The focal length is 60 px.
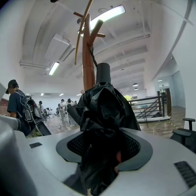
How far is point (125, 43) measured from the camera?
167.8 cm

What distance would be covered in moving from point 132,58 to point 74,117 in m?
4.07

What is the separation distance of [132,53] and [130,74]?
201.5 centimetres

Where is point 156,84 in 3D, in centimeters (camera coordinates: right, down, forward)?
(341.1, -78.8, 248.2)

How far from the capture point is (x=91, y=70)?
0.466 ft

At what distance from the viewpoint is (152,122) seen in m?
1.77

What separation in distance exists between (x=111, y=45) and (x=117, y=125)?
2.83 meters

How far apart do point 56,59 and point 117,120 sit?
2627 millimetres

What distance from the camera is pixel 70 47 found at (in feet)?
4.42

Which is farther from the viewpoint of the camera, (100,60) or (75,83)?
(75,83)

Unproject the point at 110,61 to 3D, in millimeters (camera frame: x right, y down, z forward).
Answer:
(735, -2207, 3233)

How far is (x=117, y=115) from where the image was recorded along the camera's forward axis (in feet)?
0.29

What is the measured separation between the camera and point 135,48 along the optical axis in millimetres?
2056

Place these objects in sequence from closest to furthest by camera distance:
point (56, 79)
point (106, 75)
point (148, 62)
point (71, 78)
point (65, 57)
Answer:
point (106, 75) < point (65, 57) < point (148, 62) < point (56, 79) < point (71, 78)

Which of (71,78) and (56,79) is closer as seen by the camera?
(56,79)

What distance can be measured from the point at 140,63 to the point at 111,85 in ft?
14.52

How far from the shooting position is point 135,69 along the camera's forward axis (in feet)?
11.70

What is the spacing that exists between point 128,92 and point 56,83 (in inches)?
220.91

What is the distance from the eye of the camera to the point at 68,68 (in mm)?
3268

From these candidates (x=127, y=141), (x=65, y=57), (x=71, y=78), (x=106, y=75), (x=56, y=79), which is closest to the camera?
(x=127, y=141)

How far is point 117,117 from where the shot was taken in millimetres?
87

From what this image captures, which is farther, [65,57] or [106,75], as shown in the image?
[65,57]

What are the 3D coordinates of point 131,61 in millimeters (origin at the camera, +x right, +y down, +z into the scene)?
(2071, -2330, 3032)
